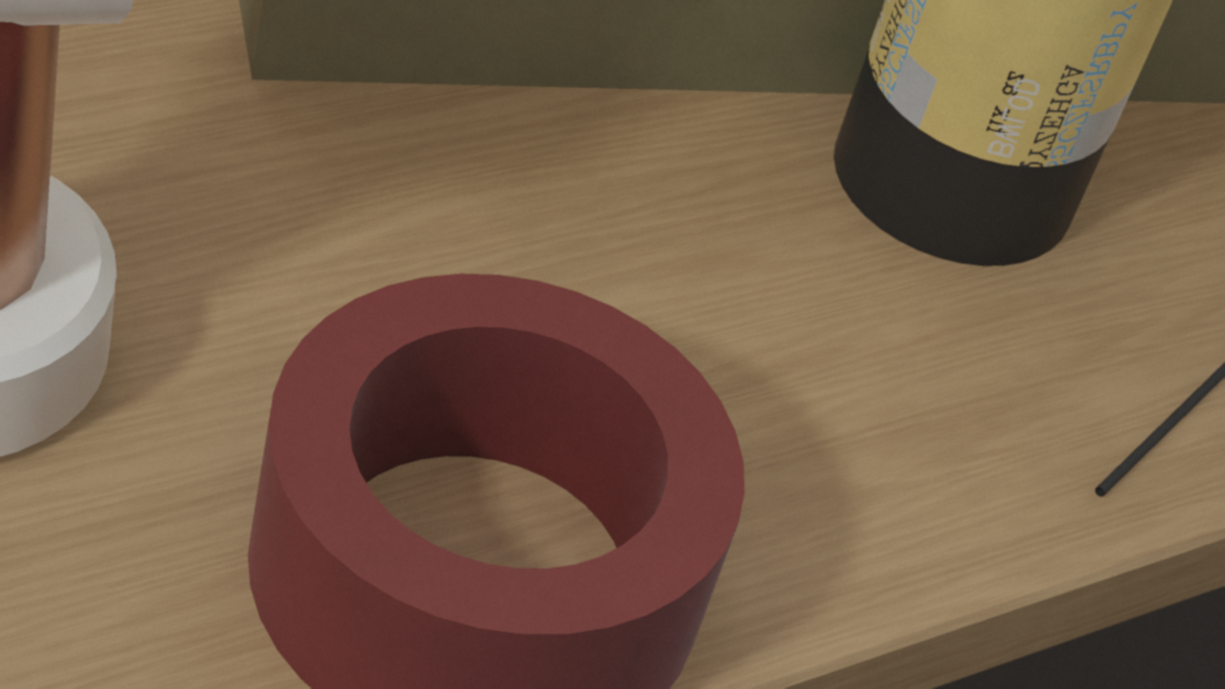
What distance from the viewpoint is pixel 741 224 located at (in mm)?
737

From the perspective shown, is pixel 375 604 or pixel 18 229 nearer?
pixel 375 604

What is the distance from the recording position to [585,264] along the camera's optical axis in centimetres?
71.1

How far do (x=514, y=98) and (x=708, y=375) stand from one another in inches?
4.72

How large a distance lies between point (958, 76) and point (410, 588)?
9.53 inches

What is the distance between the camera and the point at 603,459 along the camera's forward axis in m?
0.633

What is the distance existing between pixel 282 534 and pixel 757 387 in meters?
0.167

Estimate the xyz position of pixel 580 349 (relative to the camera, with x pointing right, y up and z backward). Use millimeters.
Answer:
(-8, -1, -618)

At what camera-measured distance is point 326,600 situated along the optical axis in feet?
1.860

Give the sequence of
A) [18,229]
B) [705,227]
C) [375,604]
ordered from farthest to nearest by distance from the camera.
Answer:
[705,227] > [18,229] > [375,604]

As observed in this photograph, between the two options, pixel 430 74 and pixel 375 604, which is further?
pixel 430 74

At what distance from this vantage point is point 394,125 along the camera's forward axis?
0.736m

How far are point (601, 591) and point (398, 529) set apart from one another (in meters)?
0.048

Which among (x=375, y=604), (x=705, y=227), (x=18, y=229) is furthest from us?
(x=705, y=227)

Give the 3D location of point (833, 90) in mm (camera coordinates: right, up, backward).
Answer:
(69, 80, -789)

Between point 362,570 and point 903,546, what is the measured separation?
0.168 m

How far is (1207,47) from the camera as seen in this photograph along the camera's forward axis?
80.9cm

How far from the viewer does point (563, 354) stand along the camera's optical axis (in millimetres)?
621

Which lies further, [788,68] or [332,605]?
[788,68]

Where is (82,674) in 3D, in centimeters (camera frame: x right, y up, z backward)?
(-12.2, -7.6, -57.9)

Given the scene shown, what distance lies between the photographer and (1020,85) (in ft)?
2.289

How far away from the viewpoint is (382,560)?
0.558m
